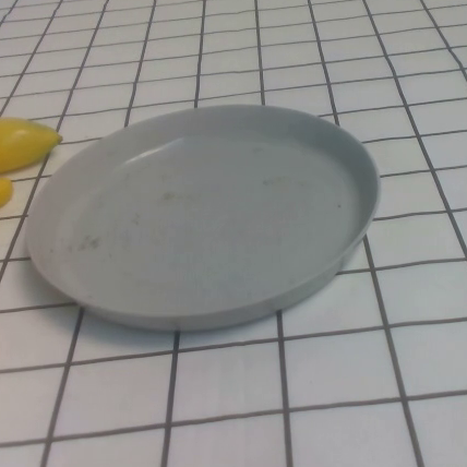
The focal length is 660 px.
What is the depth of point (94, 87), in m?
0.512
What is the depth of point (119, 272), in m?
0.337
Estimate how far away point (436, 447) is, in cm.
25.2
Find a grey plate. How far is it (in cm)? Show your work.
Location: (204, 212)
Edges: (28, 252), (379, 186)
Span in pixels = √((379 - 28)² + (252 - 186)²) = 357 px
Actual span ≈ 18.4 cm
Depth = focal length · actual span / span in pixels = 660 · 18.4 / 357 = 34.0 cm
